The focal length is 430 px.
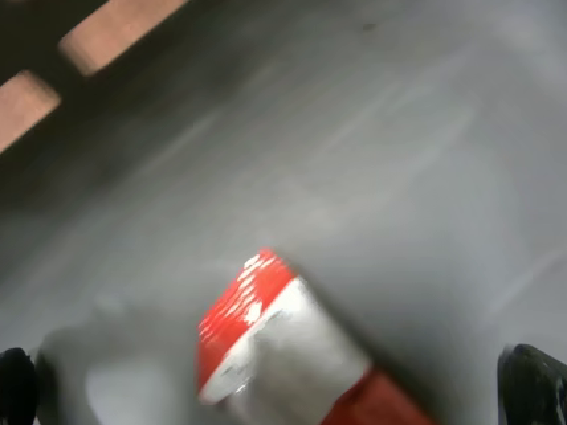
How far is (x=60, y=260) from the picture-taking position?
0.335 feet

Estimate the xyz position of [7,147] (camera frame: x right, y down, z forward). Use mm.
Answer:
(-68, -16, 104)

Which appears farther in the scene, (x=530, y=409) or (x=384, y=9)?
(x=384, y=9)

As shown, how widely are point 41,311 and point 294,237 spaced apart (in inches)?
2.46

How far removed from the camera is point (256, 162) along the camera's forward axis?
0.344 feet

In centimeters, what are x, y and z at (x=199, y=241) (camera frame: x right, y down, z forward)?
(-2.0, 0.7, 10.3)

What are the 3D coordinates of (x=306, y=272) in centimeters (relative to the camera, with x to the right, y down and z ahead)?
(0.5, 1.4, 10.1)

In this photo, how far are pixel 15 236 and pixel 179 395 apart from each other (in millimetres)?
55

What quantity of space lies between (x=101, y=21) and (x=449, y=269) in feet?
0.325

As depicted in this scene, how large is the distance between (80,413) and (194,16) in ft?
0.321

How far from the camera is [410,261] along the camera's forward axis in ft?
0.332

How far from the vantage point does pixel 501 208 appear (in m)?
0.102

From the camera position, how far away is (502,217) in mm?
102

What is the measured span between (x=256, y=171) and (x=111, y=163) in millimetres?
35

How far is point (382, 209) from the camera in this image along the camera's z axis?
10.3cm

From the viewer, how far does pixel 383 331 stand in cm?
9.9

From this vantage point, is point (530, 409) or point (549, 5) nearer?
point (530, 409)

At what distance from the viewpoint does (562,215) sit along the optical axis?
10.2 cm

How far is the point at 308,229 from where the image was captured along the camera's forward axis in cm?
10.3

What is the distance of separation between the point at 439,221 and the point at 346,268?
25mm
